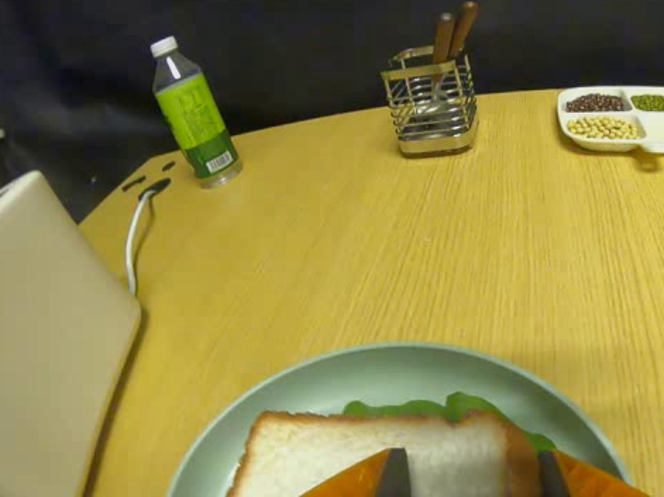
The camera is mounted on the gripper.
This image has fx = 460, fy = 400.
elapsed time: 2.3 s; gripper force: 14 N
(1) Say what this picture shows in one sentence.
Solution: A gripper reaches over bread and greens on a pale green plate, with a bottle, a wire utensil basket and a divided dish of beans farther back on the table.
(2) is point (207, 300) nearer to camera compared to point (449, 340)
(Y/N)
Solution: N
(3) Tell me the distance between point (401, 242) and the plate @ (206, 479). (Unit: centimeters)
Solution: Around 22.0 cm.
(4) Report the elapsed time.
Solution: 2.3 s
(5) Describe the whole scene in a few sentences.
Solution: A wooden table holds a pale green plate with a slice of bread and something leafy green on it, partly covered by the orange and black gripper tips at the bottom edge. Farther back are a bottle with a green label, a metal wire basket holding wooden-handled utensils, and a white divided dish of beans. A pale appliance-like object stands at the left near a white cable, and the background is dark.
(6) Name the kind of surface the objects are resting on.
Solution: A light wood-grain tabletop
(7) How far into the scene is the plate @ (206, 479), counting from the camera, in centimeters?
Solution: Somewhere near 18.6 cm.
